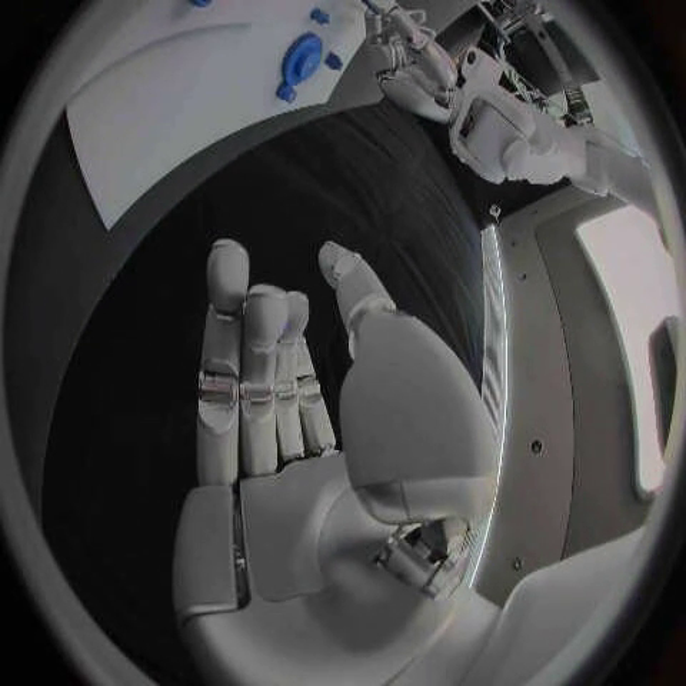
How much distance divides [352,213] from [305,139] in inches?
14.88

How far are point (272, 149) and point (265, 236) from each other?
13.92 inches

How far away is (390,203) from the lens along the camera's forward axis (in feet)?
3.262

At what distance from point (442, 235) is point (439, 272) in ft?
1.141

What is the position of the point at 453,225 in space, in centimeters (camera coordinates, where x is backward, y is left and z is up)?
(-154.2, -112.4, 91.6)

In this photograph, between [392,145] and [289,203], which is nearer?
[289,203]

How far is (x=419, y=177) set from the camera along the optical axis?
4.201 feet

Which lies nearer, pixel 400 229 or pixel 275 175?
pixel 275 175

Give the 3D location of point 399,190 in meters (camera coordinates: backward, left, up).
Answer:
(-1.072, -0.399, 0.794)

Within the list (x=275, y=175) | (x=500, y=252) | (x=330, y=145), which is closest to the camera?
(x=275, y=175)

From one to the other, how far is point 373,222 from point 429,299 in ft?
1.697

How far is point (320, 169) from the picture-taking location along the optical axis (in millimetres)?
733

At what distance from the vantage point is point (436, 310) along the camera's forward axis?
1135 mm

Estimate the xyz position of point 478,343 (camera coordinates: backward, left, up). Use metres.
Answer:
(-1.548, -1.332, -0.011)

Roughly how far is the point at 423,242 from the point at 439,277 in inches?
9.10

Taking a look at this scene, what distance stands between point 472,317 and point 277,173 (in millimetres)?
1752

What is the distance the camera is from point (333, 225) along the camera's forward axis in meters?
0.742

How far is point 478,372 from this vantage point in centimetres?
147.9

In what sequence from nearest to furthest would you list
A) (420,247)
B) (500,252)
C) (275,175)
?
(275,175)
(420,247)
(500,252)

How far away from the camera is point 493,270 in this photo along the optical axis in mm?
1804

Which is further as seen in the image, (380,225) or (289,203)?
(380,225)

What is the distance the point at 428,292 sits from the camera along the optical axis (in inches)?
43.26

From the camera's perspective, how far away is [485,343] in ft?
5.208
